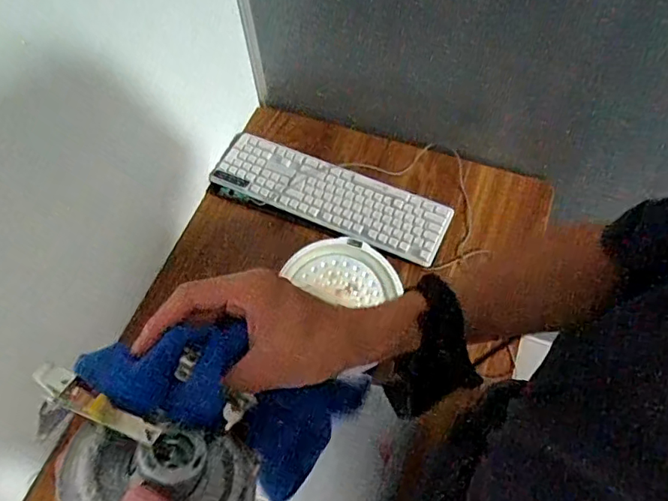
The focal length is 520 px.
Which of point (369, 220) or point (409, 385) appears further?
point (369, 220)

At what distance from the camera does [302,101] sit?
1.038 m

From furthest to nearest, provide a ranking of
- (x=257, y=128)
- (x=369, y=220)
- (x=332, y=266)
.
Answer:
1. (x=257, y=128)
2. (x=369, y=220)
3. (x=332, y=266)

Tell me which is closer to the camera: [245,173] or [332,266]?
[332,266]

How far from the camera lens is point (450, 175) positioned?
949 mm

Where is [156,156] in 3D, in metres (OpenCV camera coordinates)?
(-0.344, -0.183, 1.009)

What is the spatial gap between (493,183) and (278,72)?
456mm

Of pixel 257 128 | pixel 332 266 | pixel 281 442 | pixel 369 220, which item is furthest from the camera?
pixel 257 128

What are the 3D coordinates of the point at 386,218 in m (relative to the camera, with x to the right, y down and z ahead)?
(0.089, -0.055, 0.890)

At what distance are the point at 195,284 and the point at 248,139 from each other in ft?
2.357

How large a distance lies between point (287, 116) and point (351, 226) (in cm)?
33.3

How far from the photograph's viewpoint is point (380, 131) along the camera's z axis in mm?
1029

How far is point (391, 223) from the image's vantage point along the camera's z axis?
0.884m

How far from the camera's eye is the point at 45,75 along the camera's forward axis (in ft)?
2.955

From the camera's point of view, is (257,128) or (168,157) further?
(257,128)

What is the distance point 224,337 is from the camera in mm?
336

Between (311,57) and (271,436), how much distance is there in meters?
0.747

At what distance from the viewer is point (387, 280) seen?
0.805 meters

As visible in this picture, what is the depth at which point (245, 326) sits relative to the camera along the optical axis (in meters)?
0.342

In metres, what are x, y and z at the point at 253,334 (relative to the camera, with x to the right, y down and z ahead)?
(-0.053, 0.056, 0.344)

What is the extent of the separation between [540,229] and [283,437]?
2.311 ft

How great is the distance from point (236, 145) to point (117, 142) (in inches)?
8.67

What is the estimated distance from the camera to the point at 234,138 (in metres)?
1.019
